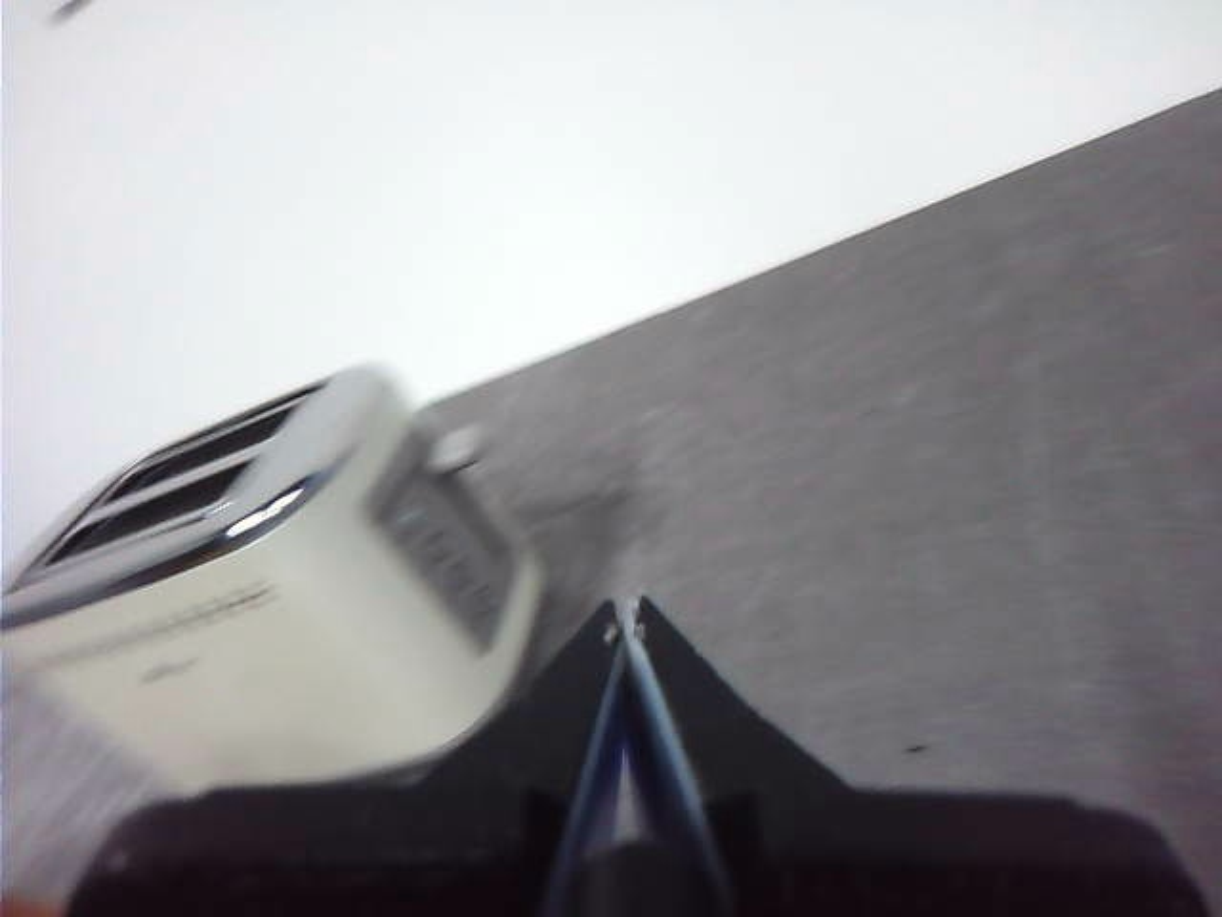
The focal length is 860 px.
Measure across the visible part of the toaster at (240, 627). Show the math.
True size ≈ 24.3 cm
Edge pixels: (62, 708), (490, 515)
Apparent size = √((490 - 62)² + (708 - 515)²) = 470 px
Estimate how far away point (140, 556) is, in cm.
38.6
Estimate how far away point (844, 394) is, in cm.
55.9
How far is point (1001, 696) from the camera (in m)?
0.341
